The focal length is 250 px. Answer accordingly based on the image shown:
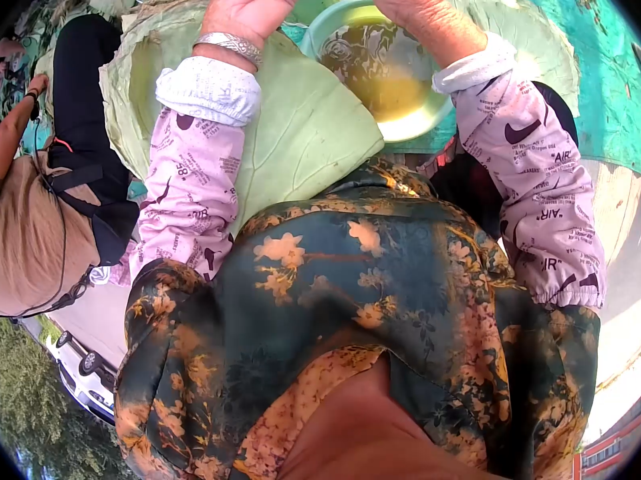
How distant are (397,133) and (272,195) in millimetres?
348

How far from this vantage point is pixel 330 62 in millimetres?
462

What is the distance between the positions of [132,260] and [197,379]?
0.137 meters

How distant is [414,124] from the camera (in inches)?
18.38

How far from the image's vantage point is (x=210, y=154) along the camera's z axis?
18.5cm

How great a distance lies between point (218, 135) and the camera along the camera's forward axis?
7.18 inches

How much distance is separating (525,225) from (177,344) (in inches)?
11.25

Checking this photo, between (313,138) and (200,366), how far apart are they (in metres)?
0.253

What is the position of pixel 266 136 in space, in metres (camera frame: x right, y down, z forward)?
(-0.059, -0.114, 0.247)

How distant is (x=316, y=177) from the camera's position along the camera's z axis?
0.276 metres

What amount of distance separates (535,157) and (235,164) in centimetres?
27.7

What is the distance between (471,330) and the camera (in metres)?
0.132

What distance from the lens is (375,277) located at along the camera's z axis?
6.96 inches

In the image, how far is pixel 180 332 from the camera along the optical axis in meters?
0.136

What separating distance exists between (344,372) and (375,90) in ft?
1.954

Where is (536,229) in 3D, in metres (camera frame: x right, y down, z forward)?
(0.183, -0.009, 0.147)

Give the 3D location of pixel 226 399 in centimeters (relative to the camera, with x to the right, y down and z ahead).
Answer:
(-5.6, 9.5, 11.6)

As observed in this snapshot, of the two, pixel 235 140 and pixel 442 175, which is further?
pixel 442 175

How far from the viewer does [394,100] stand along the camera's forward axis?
1.643 feet
